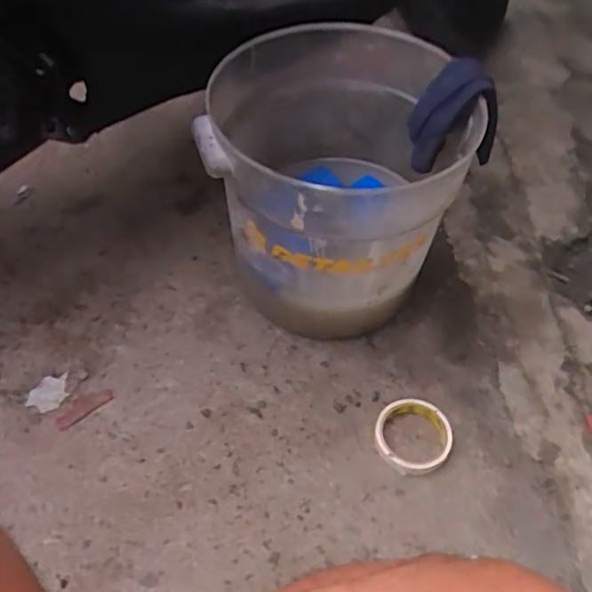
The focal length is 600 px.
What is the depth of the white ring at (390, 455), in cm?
74.8
